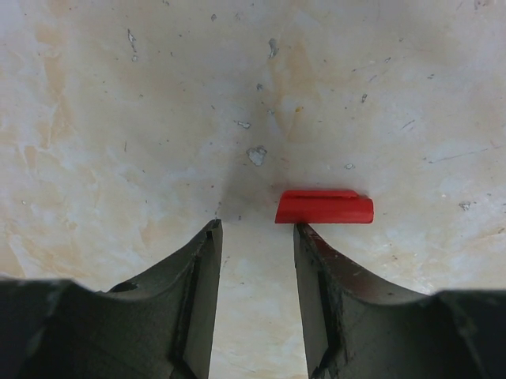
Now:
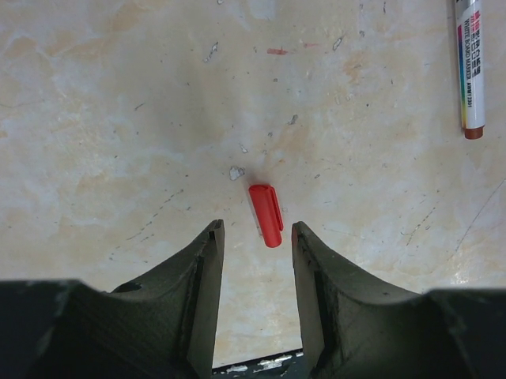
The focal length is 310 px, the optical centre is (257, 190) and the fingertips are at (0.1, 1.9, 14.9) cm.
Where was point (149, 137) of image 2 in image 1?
[155, 169]
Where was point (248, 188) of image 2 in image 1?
[283, 165]
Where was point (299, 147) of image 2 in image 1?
[306, 77]
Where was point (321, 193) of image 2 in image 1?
[388, 117]
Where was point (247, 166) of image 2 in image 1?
[264, 141]
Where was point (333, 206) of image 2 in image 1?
[421, 124]
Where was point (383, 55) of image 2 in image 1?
out of view
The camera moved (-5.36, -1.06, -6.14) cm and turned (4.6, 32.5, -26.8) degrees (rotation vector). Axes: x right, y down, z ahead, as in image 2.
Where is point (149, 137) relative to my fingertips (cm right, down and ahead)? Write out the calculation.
Same point in image 1: (155, 169)
Lens distortion: small
With the camera's turn undone = (155, 169) rotated by (-4.6, -32.5, 26.8) degrees = (-79, 73)
Parallax in x = -79 - 149 = -228 px
Pixels from centre = -79 - 257 = -336 px
Depth = (focal length * move right - pixels from centre * move ahead) / parallax = (310 * (-5.36) - (-336) * (-6.14)) / (-228) = (-1661.6 - 2063.04) / (-228) = -3724.64 / (-228) = 16.3 cm
Right of the camera = (x - centre x) * depth / focal length = (149 - 257) * 16.3 / 310 = -5.7 cm
Down from the camera = (y - centre y) * depth / focal length = (137 - 190) * 16.3 / 310 = -2.8 cm
From the fingertips = (right, down, depth) - fingertips = (-5.7, -2.8, 16.3) - (0.1, 1.9, 14.9) = (-5.8, -4.7, 1.4) cm
If I closed now, would that point be between the fingertips? no
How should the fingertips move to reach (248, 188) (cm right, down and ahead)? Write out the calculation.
Same point in image 1: (283, 165)
Lens distortion: small
With the camera's turn undone = (283, 165) rotated by (-4.6, -32.5, 26.8) degrees = (106, 160)
Parallax in x = 106 - 248 = -142 px
Pixels from centre = 106 - 257 = -151 px
Depth = (focal length * move right - pixels from centre * move ahead) / parallax = (310 * (-5.36) - (-151) * (-6.14)) / (-142) = (-1661.6 - 927.14) / (-142) = -2588.74 / (-142) = 18.2 cm
Right of the camera = (x - centre x) * depth / focal length = (248 - 257) * 18.2 / 310 = -0.5 cm
Down from the camera = (y - centre y) * depth / focal length = (188 - 190) * 18.2 / 310 = -0.1 cm
From the fingertips = (right, down, depth) - fingertips = (-0.5, -0.1, 18.2) - (0.1, 1.9, 14.9) = (-0.6, -2.0, 3.3) cm
If I closed now, would that point be between the fingertips? no
